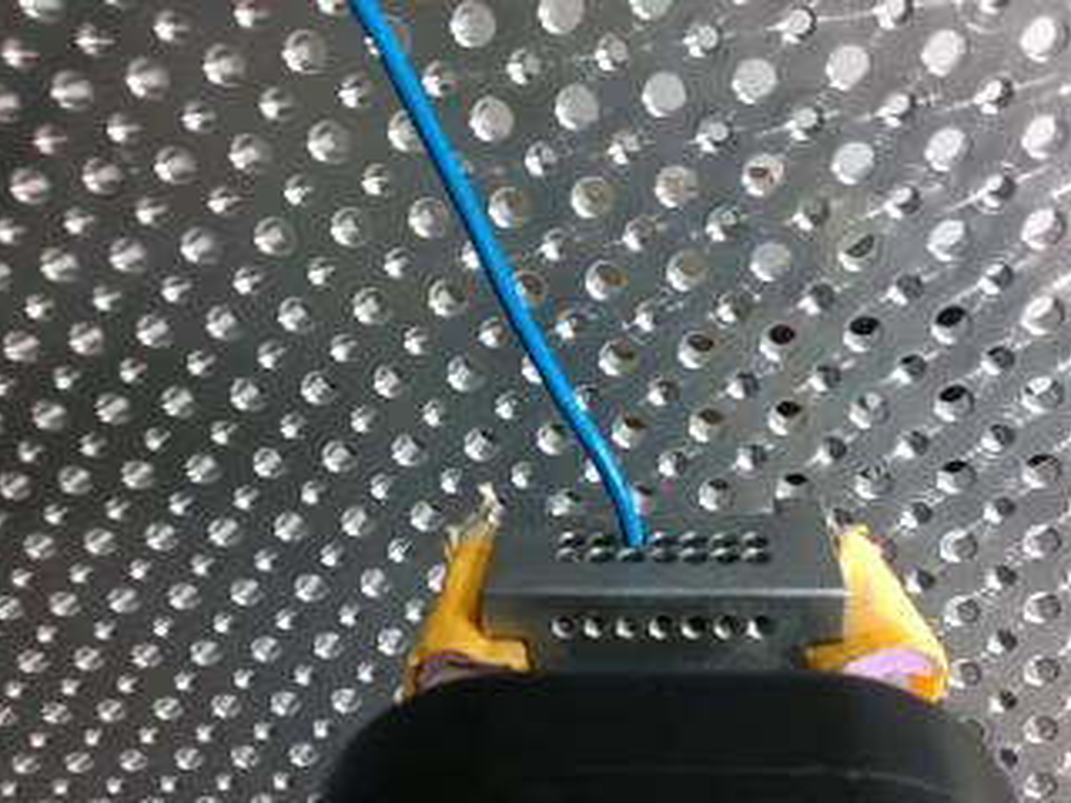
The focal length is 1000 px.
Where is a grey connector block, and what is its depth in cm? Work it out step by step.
Pixel: (714, 600)
Endpoints: (486, 592), (840, 584)
Span in pixels = √((840 - 486)² + (592 - 584)²) = 354 px
True span ≈ 4.3 cm
Depth = focal length × true span / span in pixels = 1000 × 4.3 / 354 = 12.1 cm
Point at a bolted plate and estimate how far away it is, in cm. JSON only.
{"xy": [925, 242], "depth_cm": 23.0}
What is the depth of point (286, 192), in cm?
24.4
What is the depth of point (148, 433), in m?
0.277
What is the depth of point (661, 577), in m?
0.123
